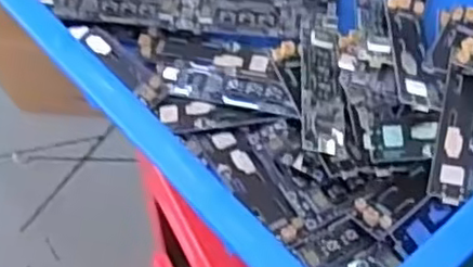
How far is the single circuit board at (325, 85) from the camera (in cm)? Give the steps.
Opposite edges: (319, 25), (324, 156)
True size ≈ 7.2 cm
Apparent size = √((324 - 319)² + (156 - 25)²) = 131 px
Focal length ≈ 720 px
Distance = focal length × true size / apparent size = 720 × 7.2 / 131 = 39.6 cm
